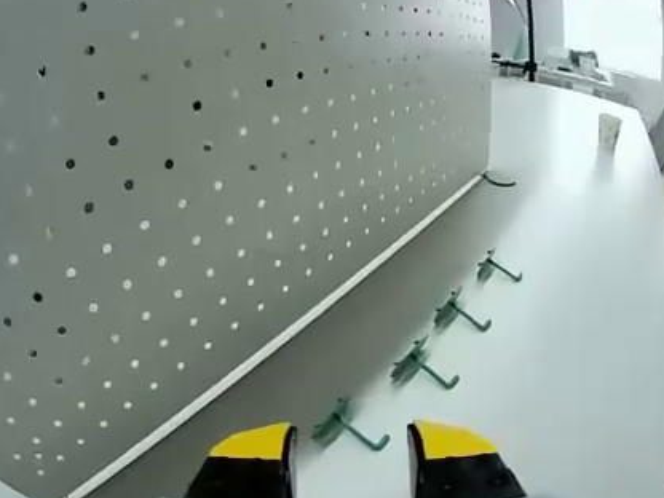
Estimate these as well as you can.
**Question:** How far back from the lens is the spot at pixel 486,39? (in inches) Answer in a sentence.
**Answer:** The depth of the spot at pixel 486,39 is 14.9 inches.

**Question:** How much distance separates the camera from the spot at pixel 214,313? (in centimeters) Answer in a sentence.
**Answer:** Measured from the camera, the spot at pixel 214,313 is 22.4 centimeters away.

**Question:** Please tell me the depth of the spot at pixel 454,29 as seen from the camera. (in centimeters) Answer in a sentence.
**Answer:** The spot at pixel 454,29 has a depth from the camera of 31.6 centimeters.

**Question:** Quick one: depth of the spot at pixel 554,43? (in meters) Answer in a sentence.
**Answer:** The distance from the camera to the spot at pixel 554,43 is 3.678 meters.

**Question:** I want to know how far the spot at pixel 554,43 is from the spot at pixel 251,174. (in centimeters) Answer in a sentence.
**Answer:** A string stretched from the spot at pixel 554,43 to the spot at pixel 251,174 would measure 585.1 centimeters.

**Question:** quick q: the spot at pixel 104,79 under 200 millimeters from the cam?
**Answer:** yes

